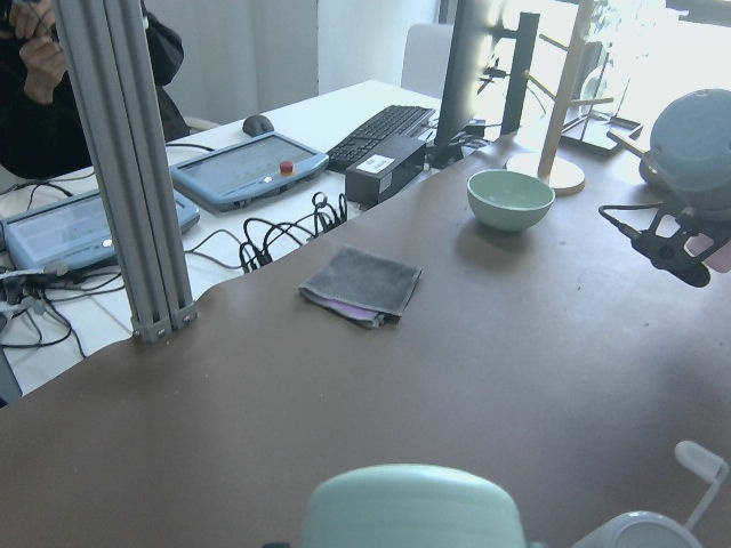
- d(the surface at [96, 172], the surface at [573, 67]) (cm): 66.3
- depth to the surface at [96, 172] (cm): 47.4
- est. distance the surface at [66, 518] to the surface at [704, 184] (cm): 58.5
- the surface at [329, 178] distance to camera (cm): 99.3
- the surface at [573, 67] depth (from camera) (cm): 78.2
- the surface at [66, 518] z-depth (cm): 40.6
